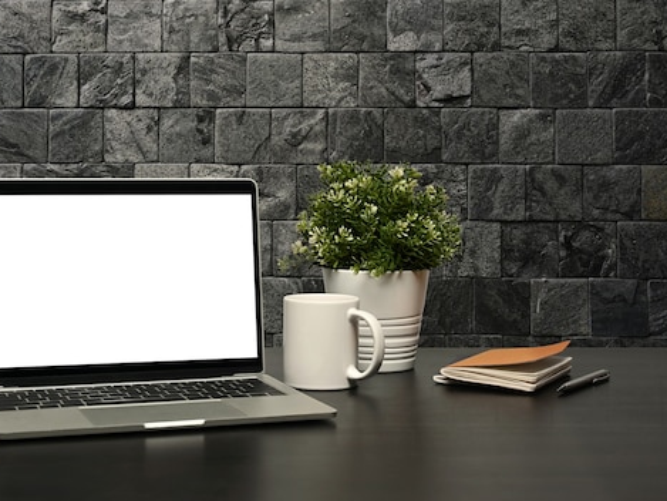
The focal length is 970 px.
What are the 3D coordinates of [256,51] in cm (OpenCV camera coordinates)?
(-22, -56, 276)

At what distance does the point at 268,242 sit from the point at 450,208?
52cm

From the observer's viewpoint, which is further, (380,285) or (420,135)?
(420,135)

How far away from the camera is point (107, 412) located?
0.99 metres

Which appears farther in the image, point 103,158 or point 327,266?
point 103,158

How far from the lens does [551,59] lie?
109 inches

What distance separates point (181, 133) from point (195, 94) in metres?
0.12

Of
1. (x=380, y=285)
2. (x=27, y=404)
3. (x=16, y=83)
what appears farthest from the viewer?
(x=16, y=83)

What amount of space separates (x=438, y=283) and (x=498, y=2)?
0.82 meters

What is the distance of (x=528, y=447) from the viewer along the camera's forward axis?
0.91m

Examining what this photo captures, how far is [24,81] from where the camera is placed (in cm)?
275

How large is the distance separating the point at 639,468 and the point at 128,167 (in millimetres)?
2144

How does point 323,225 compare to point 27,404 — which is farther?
point 323,225

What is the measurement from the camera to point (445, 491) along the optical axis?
30.4 inches

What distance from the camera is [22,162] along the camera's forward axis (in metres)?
2.75

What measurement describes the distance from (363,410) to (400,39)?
1.88 metres

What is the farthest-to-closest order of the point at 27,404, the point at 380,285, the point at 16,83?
the point at 16,83, the point at 380,285, the point at 27,404

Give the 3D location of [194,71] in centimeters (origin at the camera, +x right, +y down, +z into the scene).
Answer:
(-40, -51, 275)

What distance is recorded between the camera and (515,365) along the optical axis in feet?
4.05

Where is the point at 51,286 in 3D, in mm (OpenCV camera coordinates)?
(-332, 43, 1139)

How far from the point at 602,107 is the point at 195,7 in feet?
3.90

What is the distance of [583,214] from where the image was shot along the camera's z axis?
2.76 metres

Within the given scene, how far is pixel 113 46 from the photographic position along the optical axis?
2.75 m
